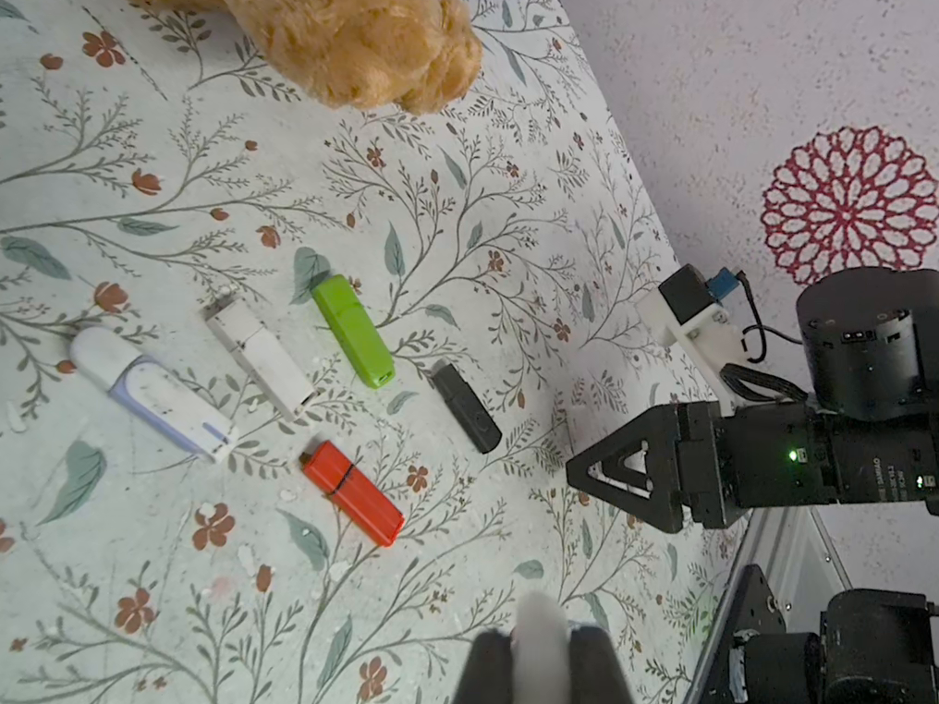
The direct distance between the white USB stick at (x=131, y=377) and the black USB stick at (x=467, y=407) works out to 18 centimetres.
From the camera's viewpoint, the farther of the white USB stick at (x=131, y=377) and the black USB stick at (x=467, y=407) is the black USB stick.
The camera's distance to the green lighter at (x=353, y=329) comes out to 33 centimetres.
